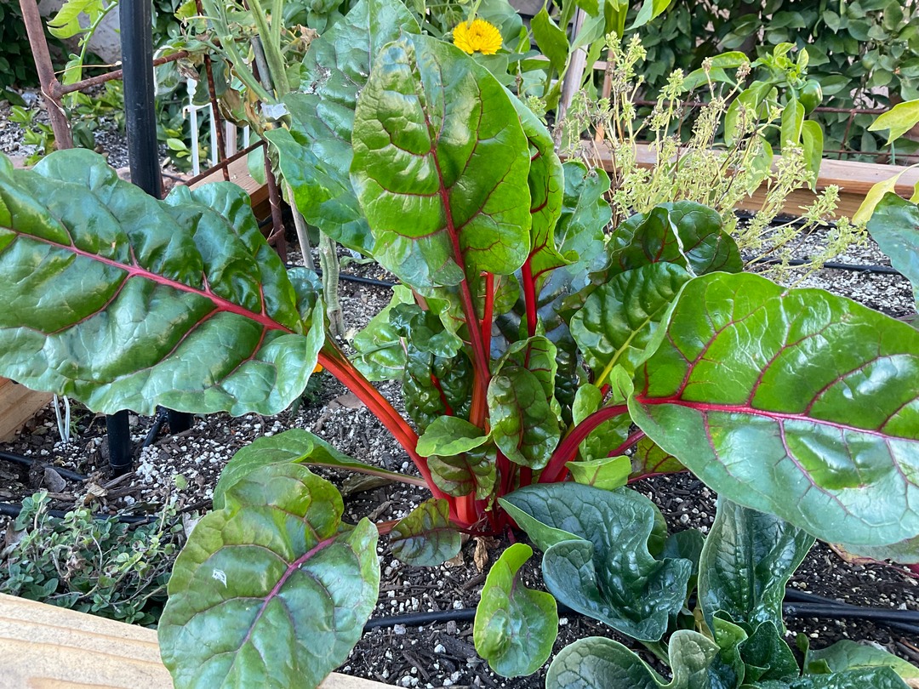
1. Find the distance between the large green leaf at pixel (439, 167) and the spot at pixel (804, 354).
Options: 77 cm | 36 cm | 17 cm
36 cm
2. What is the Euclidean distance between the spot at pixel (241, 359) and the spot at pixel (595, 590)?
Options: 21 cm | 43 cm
43 cm
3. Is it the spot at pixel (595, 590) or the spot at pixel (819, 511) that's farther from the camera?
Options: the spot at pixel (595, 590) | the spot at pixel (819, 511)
the spot at pixel (595, 590)
